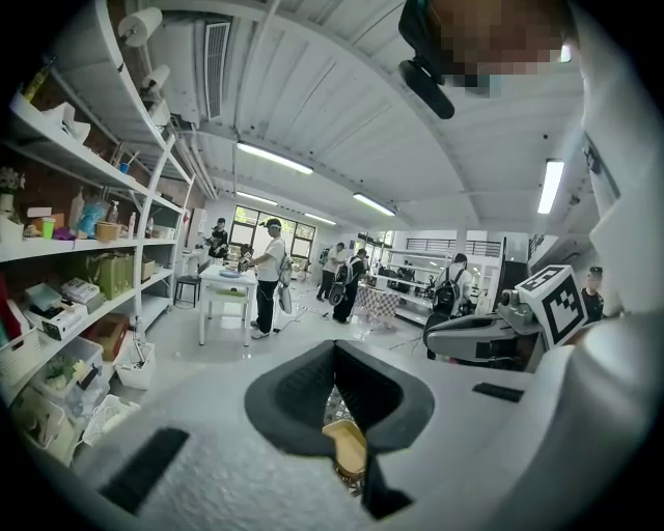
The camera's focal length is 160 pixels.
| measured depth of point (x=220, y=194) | 4.37 m |
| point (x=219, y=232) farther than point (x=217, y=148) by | 0.74 m |
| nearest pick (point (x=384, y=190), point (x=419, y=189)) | point (x=419, y=189) |
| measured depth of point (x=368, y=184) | 2.99 m |
